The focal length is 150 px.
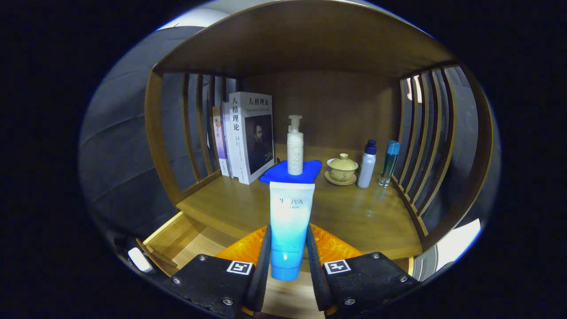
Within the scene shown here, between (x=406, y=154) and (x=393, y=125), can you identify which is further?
(x=393, y=125)

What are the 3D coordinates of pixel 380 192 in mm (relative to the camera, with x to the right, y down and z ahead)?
(236, 80, 310)

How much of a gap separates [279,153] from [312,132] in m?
0.145

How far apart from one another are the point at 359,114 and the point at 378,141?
11.0 cm

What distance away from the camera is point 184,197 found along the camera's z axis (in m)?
0.296

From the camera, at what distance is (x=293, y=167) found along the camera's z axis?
0.397 meters

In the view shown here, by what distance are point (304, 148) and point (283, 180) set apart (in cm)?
16.5

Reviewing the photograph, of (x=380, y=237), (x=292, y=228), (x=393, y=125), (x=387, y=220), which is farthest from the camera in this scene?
(x=393, y=125)

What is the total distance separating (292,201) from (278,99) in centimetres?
41.1

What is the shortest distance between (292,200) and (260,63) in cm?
38.5

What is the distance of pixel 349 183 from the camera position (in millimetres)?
346

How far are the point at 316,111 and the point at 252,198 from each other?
333mm

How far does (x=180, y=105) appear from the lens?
0.246m

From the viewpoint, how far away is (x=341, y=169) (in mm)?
331

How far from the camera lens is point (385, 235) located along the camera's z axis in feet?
0.601

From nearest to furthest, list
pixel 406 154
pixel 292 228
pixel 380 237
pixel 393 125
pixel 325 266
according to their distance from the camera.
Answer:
pixel 325 266
pixel 292 228
pixel 380 237
pixel 406 154
pixel 393 125

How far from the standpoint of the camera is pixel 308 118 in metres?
0.426

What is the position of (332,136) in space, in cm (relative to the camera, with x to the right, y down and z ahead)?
(13.6, -10.2, 42.7)

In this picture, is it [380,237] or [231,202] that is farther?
[231,202]

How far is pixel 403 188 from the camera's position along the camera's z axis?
0.907 feet

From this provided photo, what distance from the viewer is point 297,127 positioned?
1.193 feet

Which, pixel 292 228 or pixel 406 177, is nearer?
pixel 292 228

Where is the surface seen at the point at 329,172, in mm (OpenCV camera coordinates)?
(109, 21, 369)
